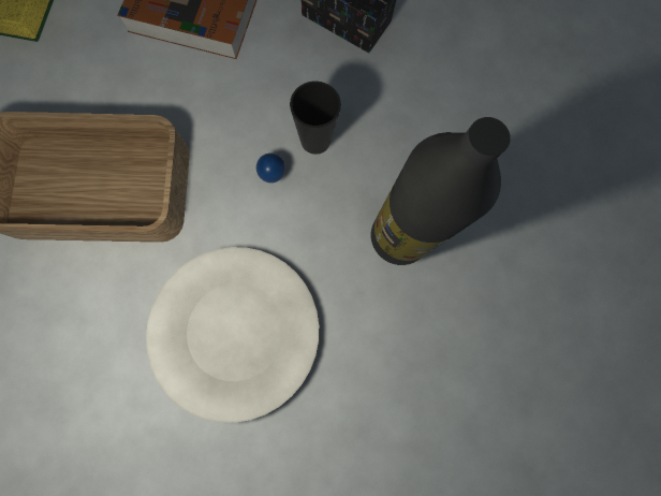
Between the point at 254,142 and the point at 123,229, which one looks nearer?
the point at 123,229

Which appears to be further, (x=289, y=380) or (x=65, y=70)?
(x=65, y=70)

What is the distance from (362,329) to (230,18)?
0.508 meters

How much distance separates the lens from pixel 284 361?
0.543 meters

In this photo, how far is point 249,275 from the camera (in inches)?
22.24

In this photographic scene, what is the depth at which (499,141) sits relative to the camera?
11.31 inches

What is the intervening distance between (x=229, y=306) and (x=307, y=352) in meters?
0.127

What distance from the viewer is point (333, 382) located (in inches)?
21.58

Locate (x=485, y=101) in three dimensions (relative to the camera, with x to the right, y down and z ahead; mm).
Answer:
(245, -232, 641)

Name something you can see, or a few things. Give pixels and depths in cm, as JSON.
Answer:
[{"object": "plate", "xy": [232, 334], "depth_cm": 55.2}, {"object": "cup", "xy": [316, 111], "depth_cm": 58.1}, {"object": "bin", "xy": [84, 176], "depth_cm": 59.1}, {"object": "ball", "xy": [270, 168], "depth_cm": 56.3}]

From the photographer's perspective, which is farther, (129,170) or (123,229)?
(129,170)

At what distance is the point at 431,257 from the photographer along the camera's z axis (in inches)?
23.13

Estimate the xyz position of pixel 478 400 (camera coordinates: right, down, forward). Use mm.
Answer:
(201, 209, 550)

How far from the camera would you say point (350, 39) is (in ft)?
2.117

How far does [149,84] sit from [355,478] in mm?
650

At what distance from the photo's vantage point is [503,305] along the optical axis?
0.577 metres

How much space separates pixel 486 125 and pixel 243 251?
372 mm

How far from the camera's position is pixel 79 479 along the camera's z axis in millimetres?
514
